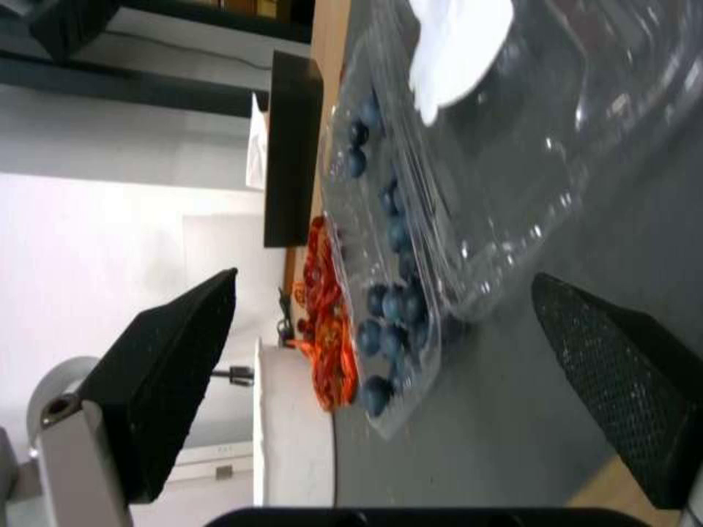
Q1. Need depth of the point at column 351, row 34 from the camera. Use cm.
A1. around 38.0 cm

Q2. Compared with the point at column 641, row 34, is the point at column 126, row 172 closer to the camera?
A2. no

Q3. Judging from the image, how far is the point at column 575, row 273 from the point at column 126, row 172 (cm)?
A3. around 77.5 cm

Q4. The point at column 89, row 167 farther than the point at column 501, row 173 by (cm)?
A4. around 51.0 cm

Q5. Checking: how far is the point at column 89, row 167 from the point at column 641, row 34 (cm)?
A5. around 81.6 cm

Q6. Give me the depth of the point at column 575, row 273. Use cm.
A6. around 12.2 cm

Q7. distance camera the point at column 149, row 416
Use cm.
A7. around 7.1 cm

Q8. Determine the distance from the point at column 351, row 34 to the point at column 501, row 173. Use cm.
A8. around 28.2 cm

